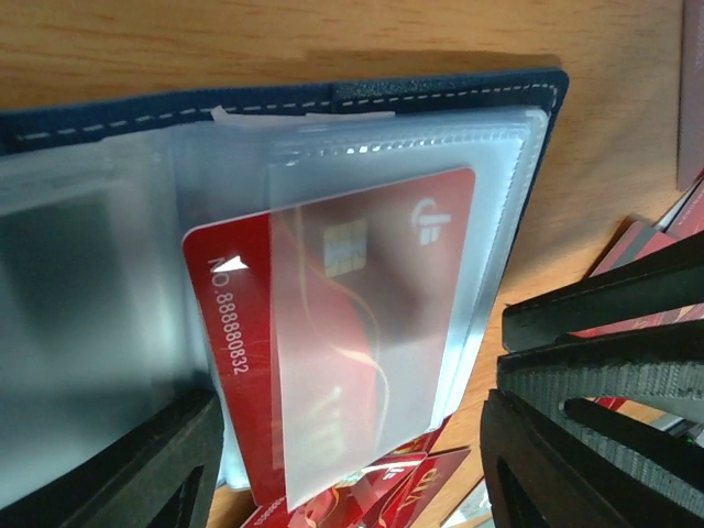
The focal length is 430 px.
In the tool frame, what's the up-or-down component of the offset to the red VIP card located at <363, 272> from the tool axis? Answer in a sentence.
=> I'd say 34 mm up.
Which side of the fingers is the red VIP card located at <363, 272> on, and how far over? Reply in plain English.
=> 2 mm to the right to line up with the red VIP card located at <363, 272>.
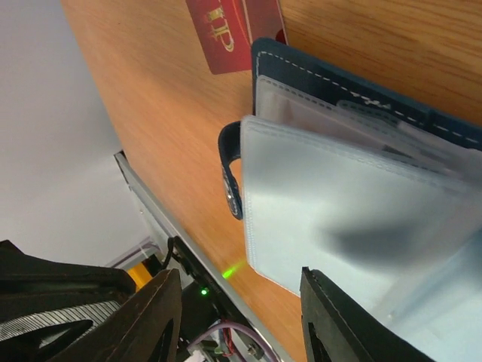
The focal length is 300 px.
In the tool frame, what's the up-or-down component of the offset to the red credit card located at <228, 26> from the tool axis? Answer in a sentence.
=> I'd say 75 mm up.
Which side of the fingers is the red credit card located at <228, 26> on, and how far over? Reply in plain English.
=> 5 mm to the left to line up with the red credit card located at <228, 26>.
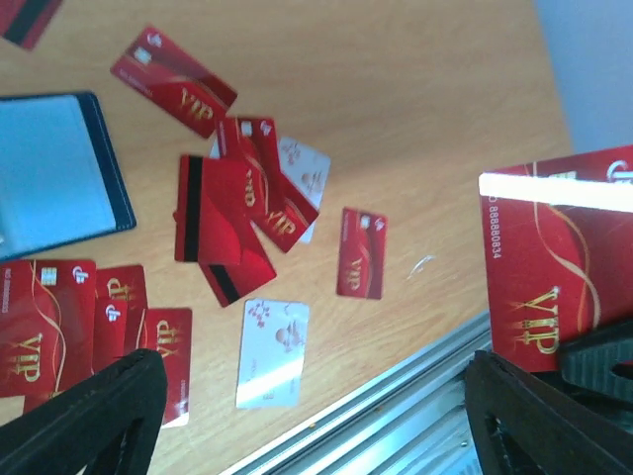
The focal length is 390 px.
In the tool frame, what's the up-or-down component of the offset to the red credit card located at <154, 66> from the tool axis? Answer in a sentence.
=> I'd say 59 mm up.
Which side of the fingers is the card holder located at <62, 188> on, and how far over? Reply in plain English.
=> 172 mm to the left to line up with the card holder located at <62, 188>.
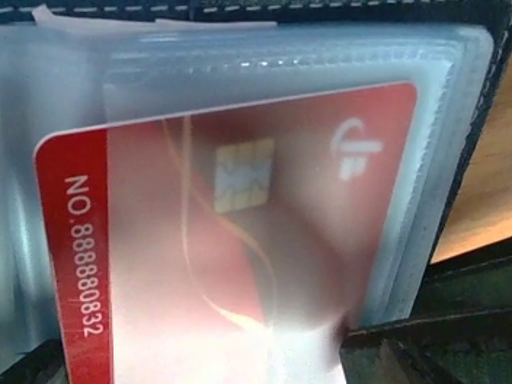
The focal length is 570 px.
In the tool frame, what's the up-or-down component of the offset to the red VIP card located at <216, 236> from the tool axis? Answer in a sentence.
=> I'd say 28 mm up.
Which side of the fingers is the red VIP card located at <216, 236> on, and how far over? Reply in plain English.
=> 2 mm to the left to line up with the red VIP card located at <216, 236>.
